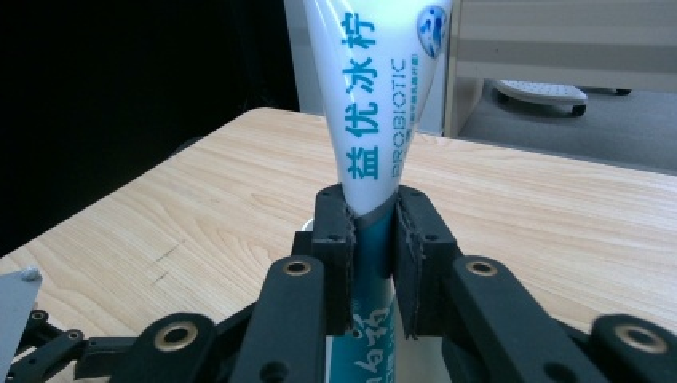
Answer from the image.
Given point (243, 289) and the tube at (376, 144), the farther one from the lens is point (243, 289).
